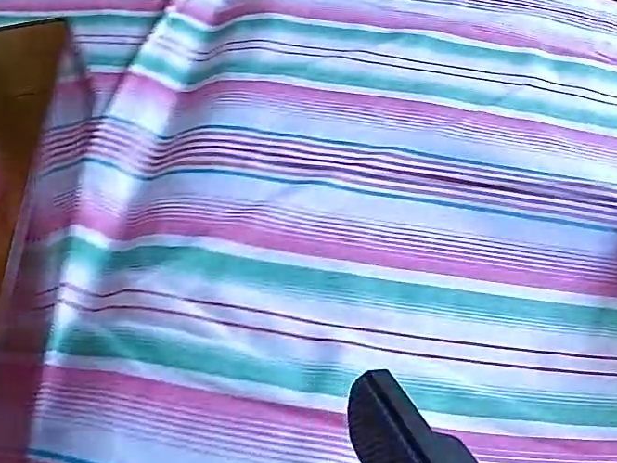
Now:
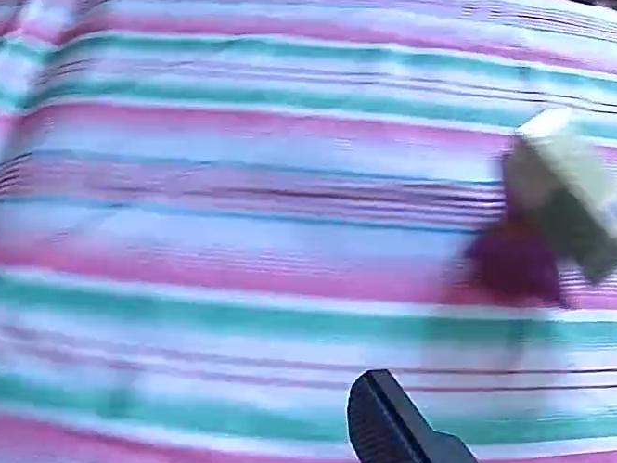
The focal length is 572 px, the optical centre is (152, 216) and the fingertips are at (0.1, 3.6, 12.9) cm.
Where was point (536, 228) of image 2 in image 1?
out of view
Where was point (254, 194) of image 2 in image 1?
[429, 180]
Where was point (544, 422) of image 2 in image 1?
out of view
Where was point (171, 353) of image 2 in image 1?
[365, 330]
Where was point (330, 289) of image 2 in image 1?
[507, 275]
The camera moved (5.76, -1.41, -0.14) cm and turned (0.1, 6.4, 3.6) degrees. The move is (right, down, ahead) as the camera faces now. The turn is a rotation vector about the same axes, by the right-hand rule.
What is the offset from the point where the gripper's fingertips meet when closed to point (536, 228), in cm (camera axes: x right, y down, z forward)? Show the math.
In image 1: out of view, so can't triangulate
Depth by eye ≈ 20.6 cm
Right of the camera ≈ 16.5 cm
Down from the camera ≈ 0.5 cm
From the fingertips = (right, down, depth) - fingertips = (16.5, 0.5, 20.6) - (0.1, 3.6, 12.9) = (16.4, -3.1, 7.7) cm
Would closing now pinch that exact spot? no
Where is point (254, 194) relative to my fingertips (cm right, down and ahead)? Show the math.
In image 1: (429, 180)
Lens distortion: too large to triangulate
Depth by eye ≈ 27.2 cm
Right of the camera = (x - centre x) * depth / focal length = (254 - 152) * 27.2 / 572 = 4.9 cm
Down from the camera = (y - centre y) * depth / focal length = (194 - 216) * 27.2 / 572 = -1.0 cm
From the fingertips = (right, down, depth) - fingertips = (4.9, -1.0, 27.2) - (0.1, 3.6, 12.9) = (4.8, -4.6, 14.3) cm
Would closing now pinch that exact spot? no
